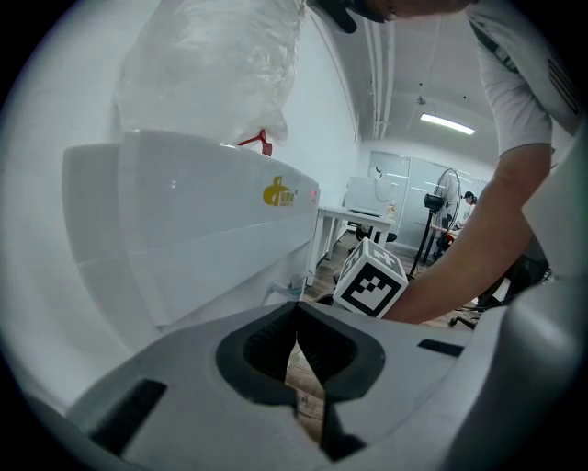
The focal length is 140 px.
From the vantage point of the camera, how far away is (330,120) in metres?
0.958

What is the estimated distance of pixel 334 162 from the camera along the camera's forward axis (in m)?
1.304

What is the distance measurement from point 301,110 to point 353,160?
6.546 ft

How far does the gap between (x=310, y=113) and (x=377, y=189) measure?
2.150ft

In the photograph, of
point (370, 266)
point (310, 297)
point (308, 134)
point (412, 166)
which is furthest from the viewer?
point (412, 166)

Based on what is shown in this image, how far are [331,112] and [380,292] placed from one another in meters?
1.394

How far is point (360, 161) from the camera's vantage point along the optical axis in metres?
3.003

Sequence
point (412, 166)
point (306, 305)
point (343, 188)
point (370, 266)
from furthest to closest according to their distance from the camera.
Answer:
point (412, 166) > point (343, 188) > point (370, 266) > point (306, 305)

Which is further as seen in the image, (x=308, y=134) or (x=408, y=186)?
(x=408, y=186)

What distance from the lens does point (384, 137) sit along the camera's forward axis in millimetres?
2590

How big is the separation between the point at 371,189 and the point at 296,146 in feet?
1.914

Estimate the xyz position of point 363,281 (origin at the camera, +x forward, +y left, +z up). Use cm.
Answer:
(13.8, -7.5, -5.0)

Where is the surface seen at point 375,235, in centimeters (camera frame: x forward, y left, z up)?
(172.3, -109.3, 1.5)

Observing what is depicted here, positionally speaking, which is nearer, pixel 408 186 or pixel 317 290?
pixel 317 290

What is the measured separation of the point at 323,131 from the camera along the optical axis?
909 mm

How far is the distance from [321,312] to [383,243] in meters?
1.023

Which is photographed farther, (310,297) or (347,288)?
(310,297)

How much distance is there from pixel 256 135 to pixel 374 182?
945 millimetres

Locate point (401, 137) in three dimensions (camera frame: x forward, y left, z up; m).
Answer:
(2.406, -2.541, 2.358)

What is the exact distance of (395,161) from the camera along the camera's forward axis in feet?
8.685

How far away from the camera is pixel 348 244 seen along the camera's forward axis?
8.511ft

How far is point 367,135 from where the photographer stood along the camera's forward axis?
272.3cm

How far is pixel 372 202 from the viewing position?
2.911 ft
